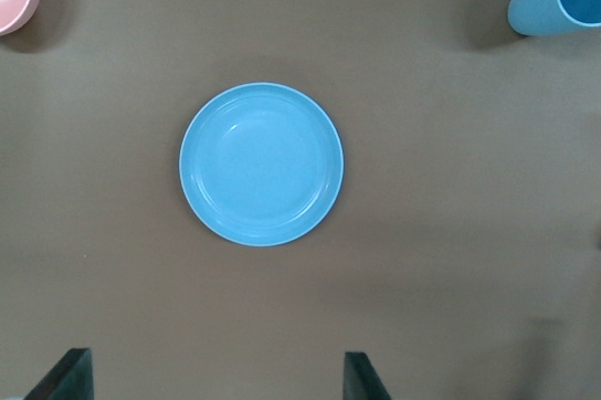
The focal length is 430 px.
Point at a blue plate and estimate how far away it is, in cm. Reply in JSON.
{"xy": [261, 160], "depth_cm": 53.4}
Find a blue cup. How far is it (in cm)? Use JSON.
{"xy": [558, 2], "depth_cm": 40.7}
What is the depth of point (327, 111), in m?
0.525
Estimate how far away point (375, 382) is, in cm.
12.5
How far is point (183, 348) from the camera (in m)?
0.590
